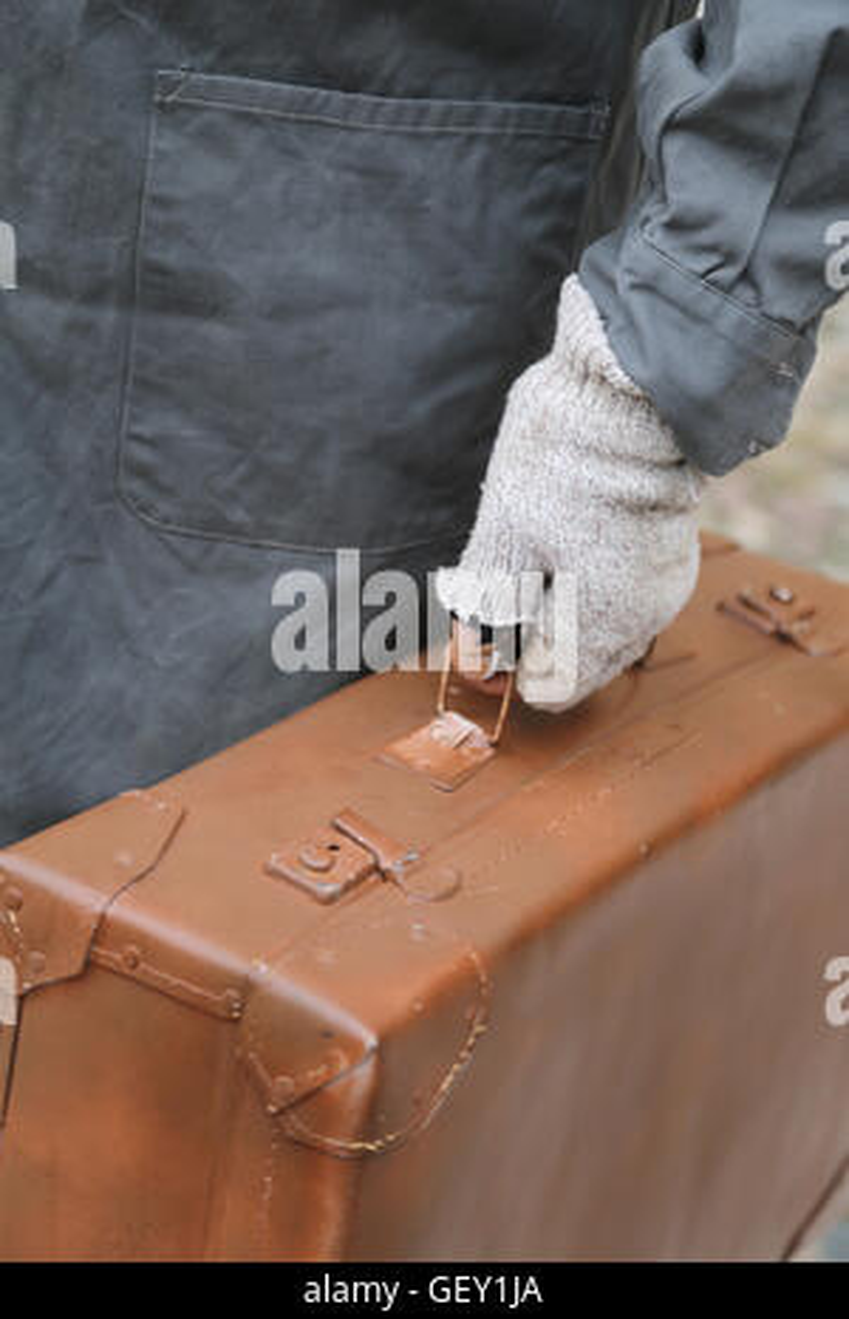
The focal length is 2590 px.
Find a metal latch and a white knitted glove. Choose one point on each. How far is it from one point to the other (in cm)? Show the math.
Metal latch: at (360, 861), depth ≈ 89.7 cm
White knitted glove: at (578, 519), depth ≈ 91.8 cm
Gap in the image plane ≈ 14.2 cm
Depth gap = 91.8 − 89.7 = 2.1 cm
Total distance = √(gap in the image plane² + depth gap²) = √(14.2² + 2.1²) = 14.4 cm
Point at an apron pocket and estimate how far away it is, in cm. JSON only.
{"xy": [335, 307], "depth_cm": 96.0}
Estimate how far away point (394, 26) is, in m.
0.937
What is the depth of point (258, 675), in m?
1.007
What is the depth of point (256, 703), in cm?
101.2
